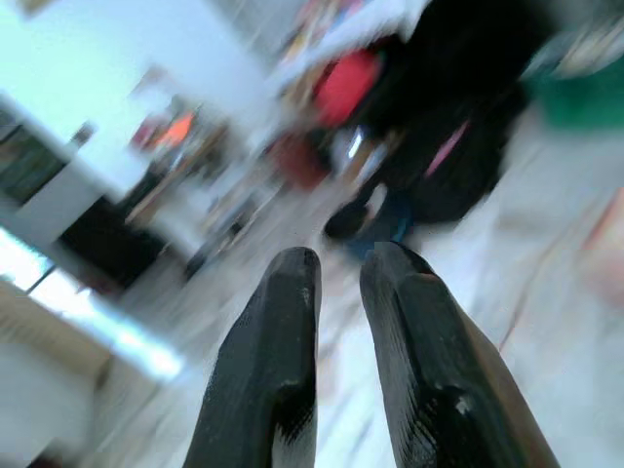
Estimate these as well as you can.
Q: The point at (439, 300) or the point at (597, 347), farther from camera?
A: The point at (597, 347)
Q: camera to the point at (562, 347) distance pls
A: ~34.8 in
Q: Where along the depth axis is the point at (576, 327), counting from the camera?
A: ~35.2 in
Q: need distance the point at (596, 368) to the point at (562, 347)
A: ~2.8 in
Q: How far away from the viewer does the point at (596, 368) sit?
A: ~32.6 in
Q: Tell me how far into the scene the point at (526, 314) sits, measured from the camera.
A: ~38.8 in
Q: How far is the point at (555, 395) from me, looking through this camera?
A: ~33.1 in
